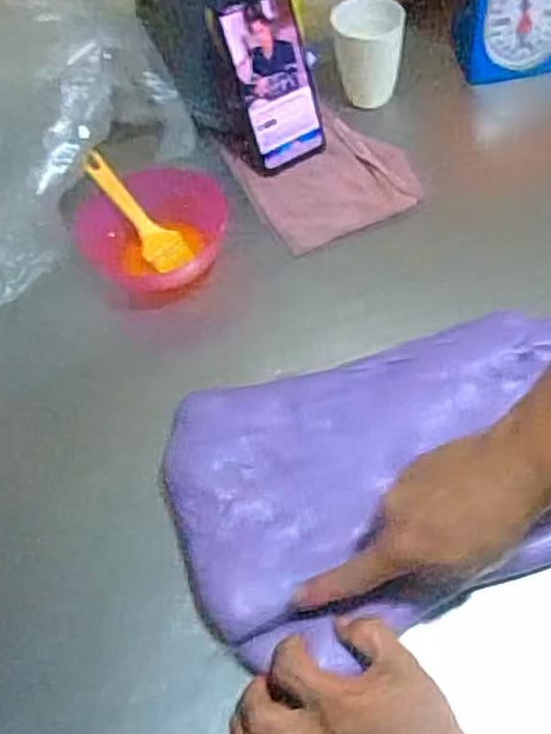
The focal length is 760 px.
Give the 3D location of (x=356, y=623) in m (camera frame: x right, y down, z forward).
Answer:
(0.055, 0.175, 0.508)

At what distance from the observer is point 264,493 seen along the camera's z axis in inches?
22.89

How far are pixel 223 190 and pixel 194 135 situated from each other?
0.310ft

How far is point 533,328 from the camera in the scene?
24.99 inches

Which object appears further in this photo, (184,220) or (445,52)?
(445,52)

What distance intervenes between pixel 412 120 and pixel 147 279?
1.257ft

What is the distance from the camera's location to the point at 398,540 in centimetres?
47.0

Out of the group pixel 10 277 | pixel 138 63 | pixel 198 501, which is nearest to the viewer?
pixel 198 501

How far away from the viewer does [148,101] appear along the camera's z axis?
0.851 meters

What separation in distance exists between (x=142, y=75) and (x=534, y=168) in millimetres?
482

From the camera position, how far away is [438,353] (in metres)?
0.639

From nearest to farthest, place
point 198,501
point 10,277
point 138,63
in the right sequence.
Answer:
point 198,501 < point 10,277 < point 138,63

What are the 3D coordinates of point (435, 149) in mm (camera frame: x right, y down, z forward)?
(195, -261, 927)

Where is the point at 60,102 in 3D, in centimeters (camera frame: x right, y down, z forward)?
(-19.4, -24.0, 73.4)

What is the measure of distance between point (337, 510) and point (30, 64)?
0.489 m

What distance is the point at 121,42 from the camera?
76.7 centimetres

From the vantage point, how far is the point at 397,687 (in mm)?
462

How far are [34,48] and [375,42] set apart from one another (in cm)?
34.4

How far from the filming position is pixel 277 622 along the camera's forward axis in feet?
1.731

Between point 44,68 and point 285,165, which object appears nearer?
point 44,68

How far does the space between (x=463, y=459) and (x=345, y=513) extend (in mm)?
141

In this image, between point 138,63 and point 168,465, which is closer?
point 168,465

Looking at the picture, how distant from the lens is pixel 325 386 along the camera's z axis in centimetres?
63.8
